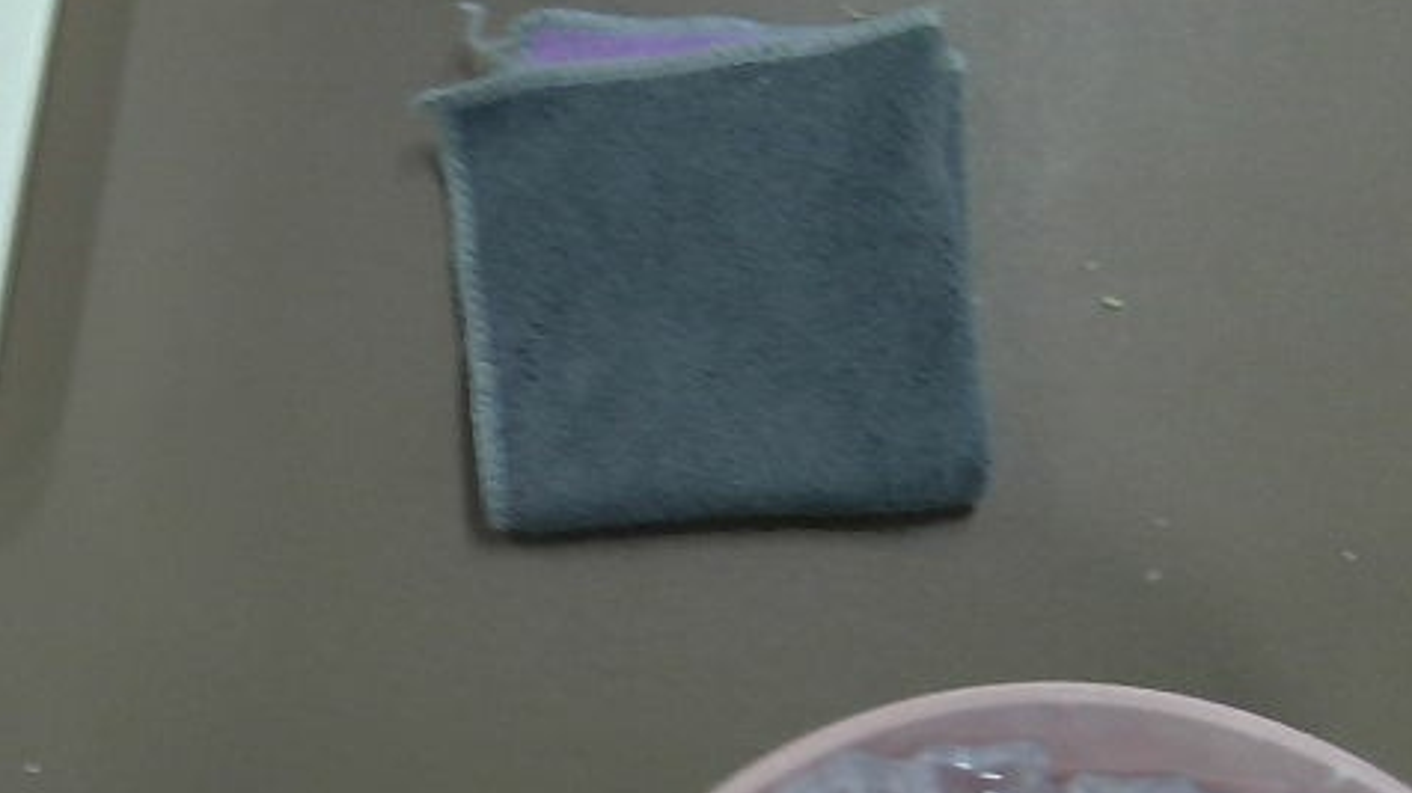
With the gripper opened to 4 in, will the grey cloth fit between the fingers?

no

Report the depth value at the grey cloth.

13.3 in

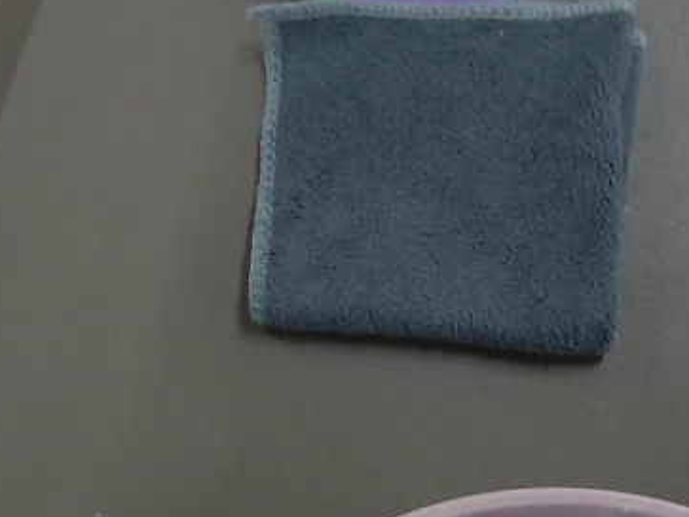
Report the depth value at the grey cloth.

11.8 in

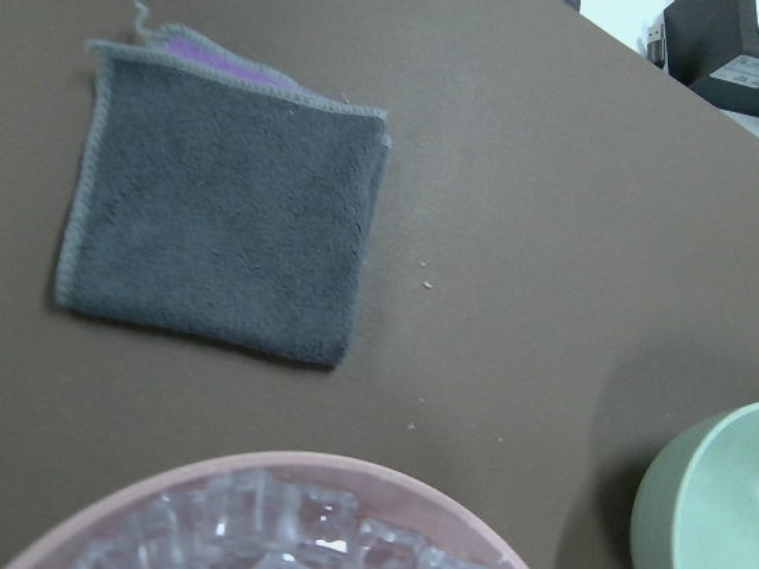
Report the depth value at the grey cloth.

10.8 in

